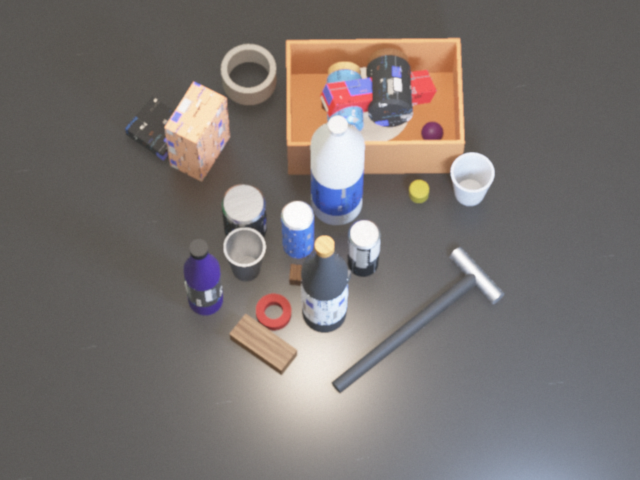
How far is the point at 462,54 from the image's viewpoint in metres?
3.91

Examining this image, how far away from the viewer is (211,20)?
3935mm

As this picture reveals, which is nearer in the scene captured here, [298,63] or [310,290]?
[310,290]

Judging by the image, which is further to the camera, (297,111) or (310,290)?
(297,111)

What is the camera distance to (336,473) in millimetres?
3612

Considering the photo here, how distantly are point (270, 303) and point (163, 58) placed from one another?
0.51m

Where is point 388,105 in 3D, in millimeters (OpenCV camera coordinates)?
(116, -228, 3709)

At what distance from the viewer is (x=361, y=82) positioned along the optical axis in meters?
3.74

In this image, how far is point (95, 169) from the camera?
12.541ft

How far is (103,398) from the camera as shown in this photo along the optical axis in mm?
3662

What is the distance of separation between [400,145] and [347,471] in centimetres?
55.9

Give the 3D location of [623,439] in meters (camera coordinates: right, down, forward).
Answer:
(0.504, 0.331, 3.634)

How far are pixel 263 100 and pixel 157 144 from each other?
208 mm

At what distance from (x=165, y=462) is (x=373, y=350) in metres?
0.39

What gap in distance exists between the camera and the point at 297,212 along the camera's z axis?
3645 millimetres

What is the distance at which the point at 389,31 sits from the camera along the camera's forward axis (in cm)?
392.6
